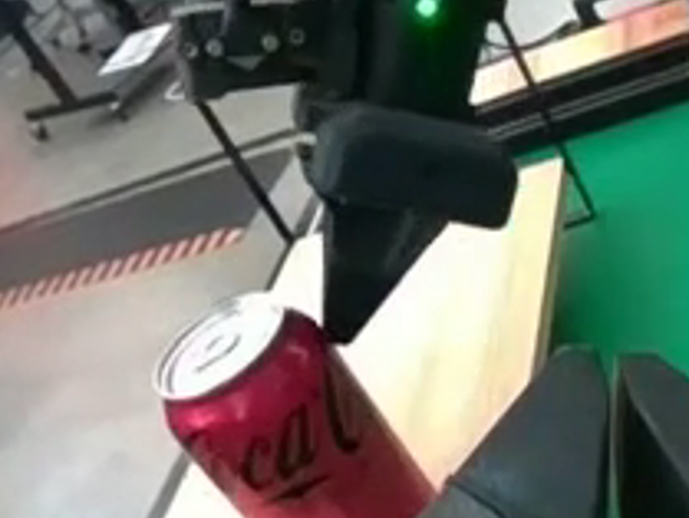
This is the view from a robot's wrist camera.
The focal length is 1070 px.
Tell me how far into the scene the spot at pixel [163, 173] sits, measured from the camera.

Somewhere near 374 cm.

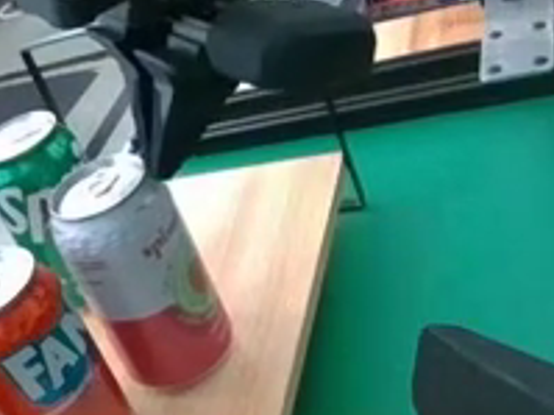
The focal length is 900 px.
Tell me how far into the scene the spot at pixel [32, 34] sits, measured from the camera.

Somewhere near 378 cm.

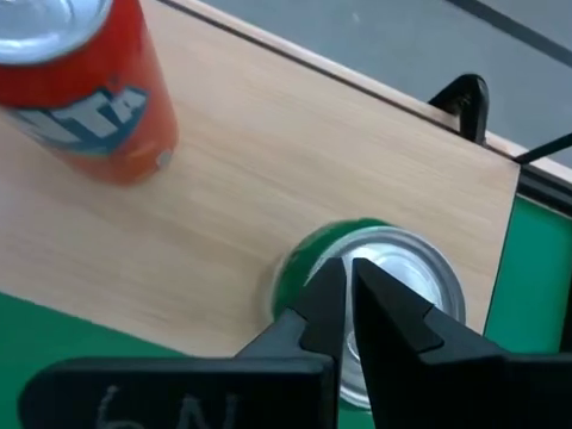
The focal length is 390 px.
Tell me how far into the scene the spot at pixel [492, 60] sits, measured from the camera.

Somewhere near 133 cm.

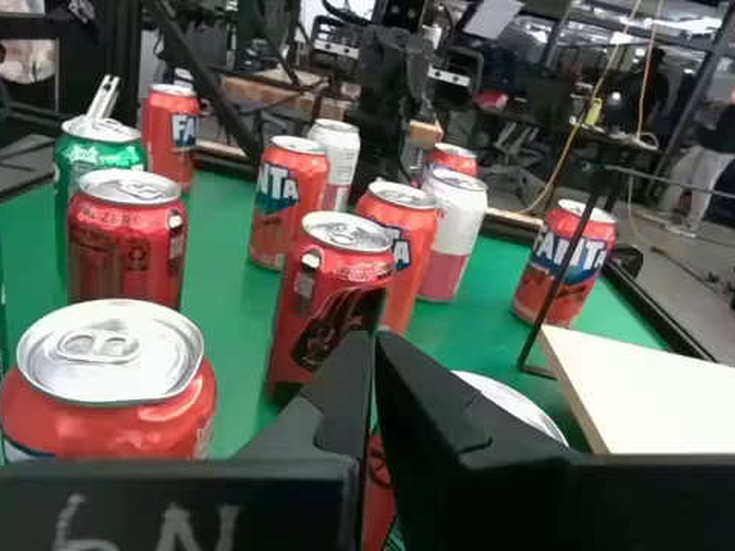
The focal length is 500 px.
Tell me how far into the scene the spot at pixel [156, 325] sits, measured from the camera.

Somewhere near 15 cm.

